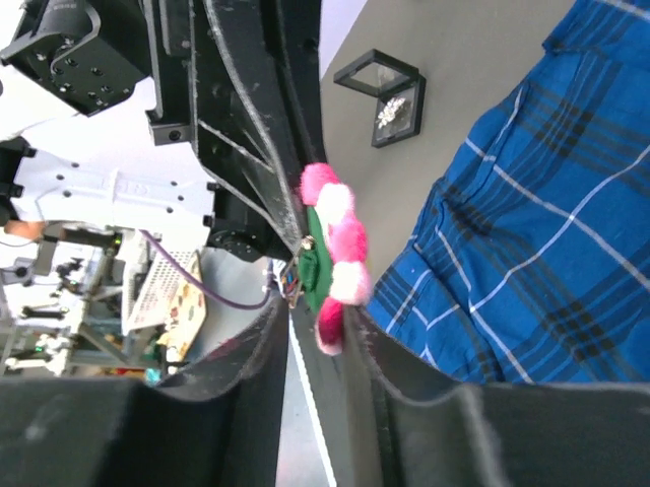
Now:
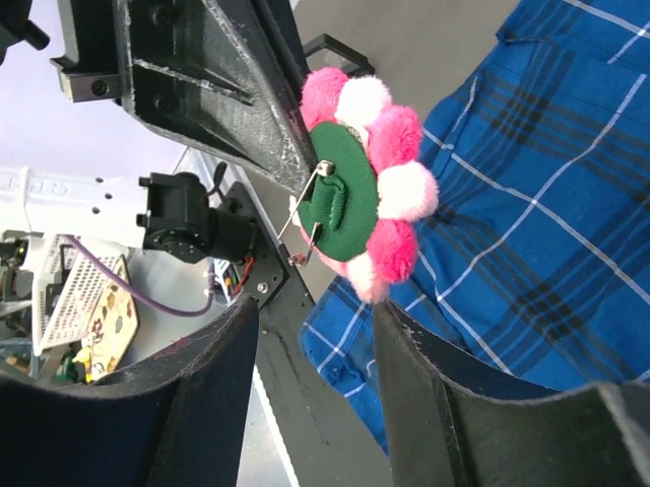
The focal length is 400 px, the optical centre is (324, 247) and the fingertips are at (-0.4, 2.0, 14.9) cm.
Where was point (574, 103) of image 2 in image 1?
[619, 116]
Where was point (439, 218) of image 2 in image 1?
[476, 231]
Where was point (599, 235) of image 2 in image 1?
[639, 256]
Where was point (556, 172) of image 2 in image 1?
[595, 188]
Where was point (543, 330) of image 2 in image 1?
[571, 349]
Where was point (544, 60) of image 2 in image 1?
[589, 71]
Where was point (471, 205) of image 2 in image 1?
[509, 218]
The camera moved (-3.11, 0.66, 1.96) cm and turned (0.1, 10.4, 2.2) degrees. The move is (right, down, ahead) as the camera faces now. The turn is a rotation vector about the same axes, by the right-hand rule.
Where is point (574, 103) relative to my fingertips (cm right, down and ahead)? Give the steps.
Same point in image 1: (619, 116)
Lens distortion: small
With the camera's turn undone = (619, 116) rotated by (-0.1, -10.4, -2.2) degrees = (515, 122)
Shift in x = 515 - 574 = -59 px
Pixels from centre = 515 - 324 = 191 px
Depth = (focal length × move right - pixels from centre × move ahead) / shift = (400 × (-3.11) - 191 × 1.96) / (-59) = (-1244 - 374.36) / (-59) = -1618.36 / (-59) = 27.4 cm
Right of the camera ≈ 17.4 cm
Down from the camera ≈ -9.9 cm
From the fingertips = (right, down, depth) - fingertips = (17.4, -9.9, 27.4) - (-0.4, 2.0, 14.9) = (17.8, -11.9, 12.5) cm
Would the fingertips close on that exact spot? no
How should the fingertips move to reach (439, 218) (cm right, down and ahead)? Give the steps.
Same point in image 1: (476, 231)
Lens distortion: small
With the camera's turn undone = (476, 231) rotated by (-0.1, -10.4, -2.2) degrees = (397, 228)
Shift in x = 397 - 439 = -42 px
Pixels from centre = 397 - 324 = 73 px
Depth = (focal length × move right - pixels from centre × move ahead) / shift = (400 × (-3.11) - 73 × 1.96) / (-42) = (-1244 - 143.08) / (-42) = -1387.08 / (-42) = 33.0 cm
Right of the camera = (x - centre x) × depth / focal length = (439 - 324) × 33.0 / 400 = 9.5 cm
Down from the camera = (y - centre y) × depth / focal length = (218 - 247) × 33.0 / 400 = -2.4 cm
From the fingertips = (right, down, depth) - fingertips = (9.5, -2.4, 33.0) - (-0.4, 2.0, 14.9) = (9.9, -4.4, 18.1) cm
Would the fingertips close on that exact spot? no
